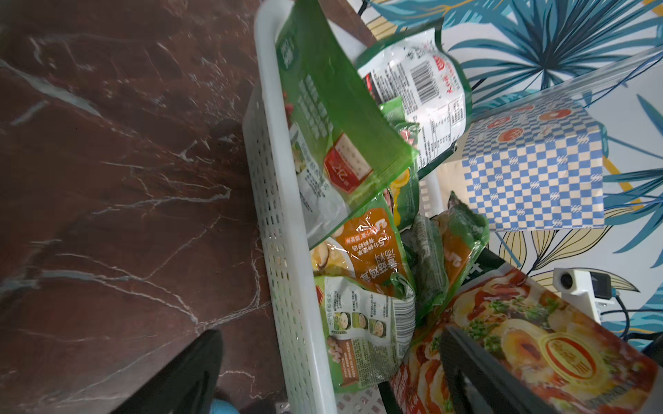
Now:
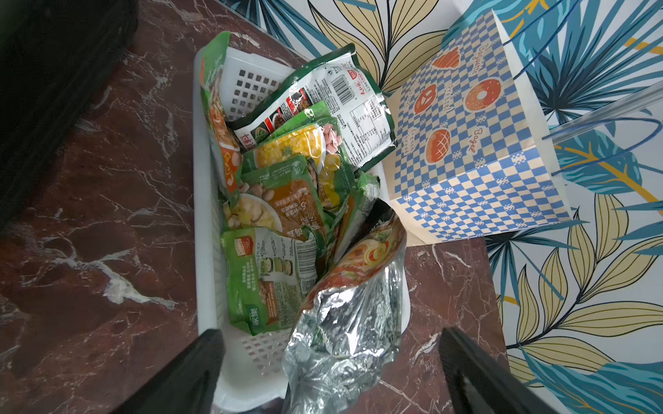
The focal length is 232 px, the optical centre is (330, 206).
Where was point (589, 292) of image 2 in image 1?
[547, 259]
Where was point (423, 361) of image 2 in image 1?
hidden
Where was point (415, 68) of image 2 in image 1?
out of view
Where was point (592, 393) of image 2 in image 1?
hidden
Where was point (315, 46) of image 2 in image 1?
out of view
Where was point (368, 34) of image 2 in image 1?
out of view
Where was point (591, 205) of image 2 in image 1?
hidden
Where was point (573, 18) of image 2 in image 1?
out of view
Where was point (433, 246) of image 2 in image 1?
hidden
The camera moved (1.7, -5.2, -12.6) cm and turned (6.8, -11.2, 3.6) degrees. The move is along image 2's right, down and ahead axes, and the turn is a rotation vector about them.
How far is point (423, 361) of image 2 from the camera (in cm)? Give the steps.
Same point in image 1: hidden, so can't triangulate
Estimated depth ≈ 46.4 cm
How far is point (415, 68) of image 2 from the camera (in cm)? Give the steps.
Same point in image 1: out of view, so can't triangulate
Estimated depth ≈ 55.4 cm
